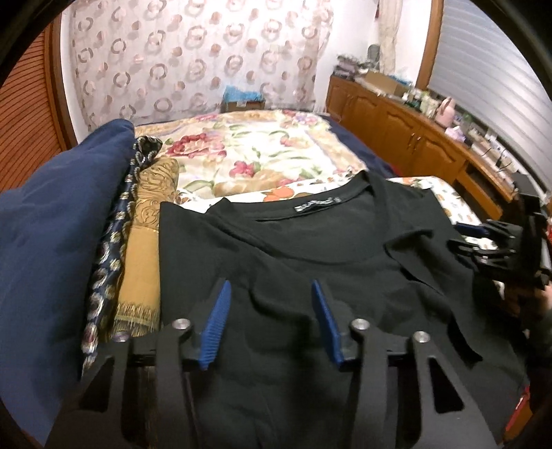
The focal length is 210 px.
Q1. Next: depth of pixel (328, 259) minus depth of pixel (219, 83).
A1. about -4.1ft

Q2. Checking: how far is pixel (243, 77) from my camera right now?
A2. about 4.8ft

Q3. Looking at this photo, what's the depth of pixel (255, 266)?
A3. about 0.6ft

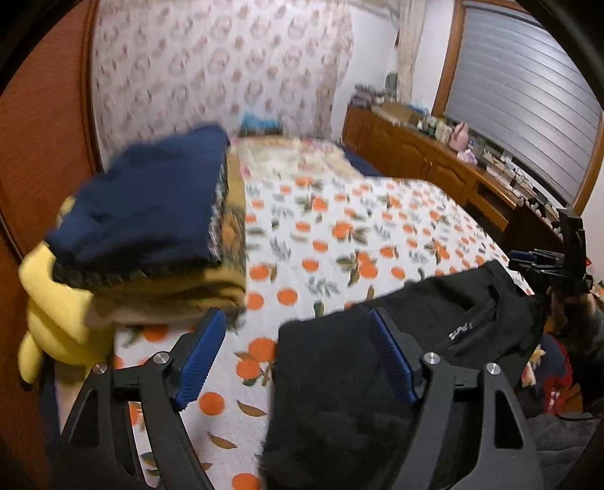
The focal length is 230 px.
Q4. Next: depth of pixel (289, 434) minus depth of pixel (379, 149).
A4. about -5.4ft

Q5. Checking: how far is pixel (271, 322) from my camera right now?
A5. about 0.7ft

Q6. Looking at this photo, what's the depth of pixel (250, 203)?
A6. about 1.1ft

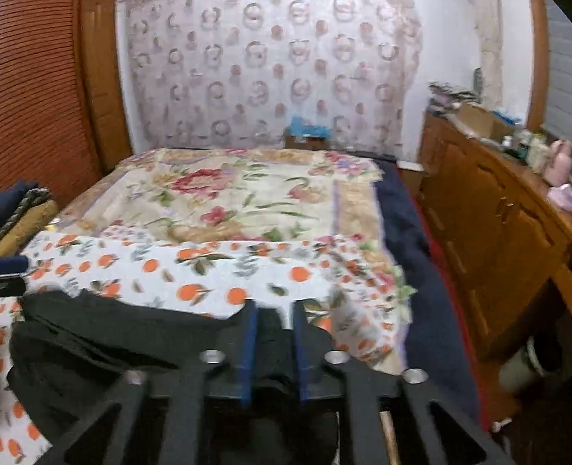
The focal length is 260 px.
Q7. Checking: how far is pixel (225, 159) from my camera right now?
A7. about 4.1ft

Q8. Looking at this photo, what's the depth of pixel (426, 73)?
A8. about 4.8ft

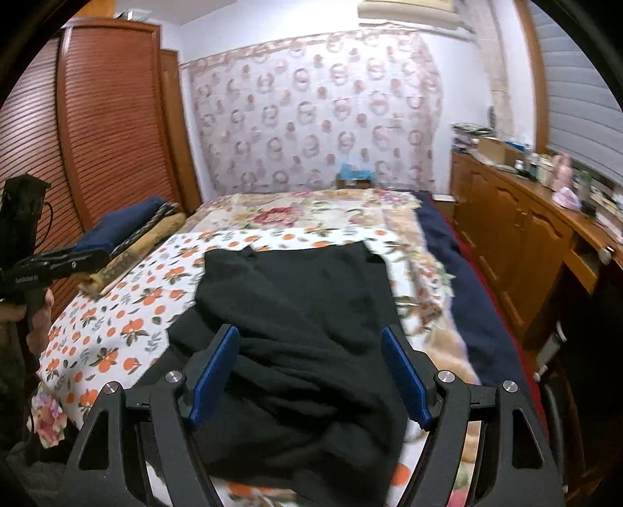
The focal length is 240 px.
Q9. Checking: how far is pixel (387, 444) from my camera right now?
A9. about 0.4ft

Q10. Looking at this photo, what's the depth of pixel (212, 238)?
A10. about 1.6ft

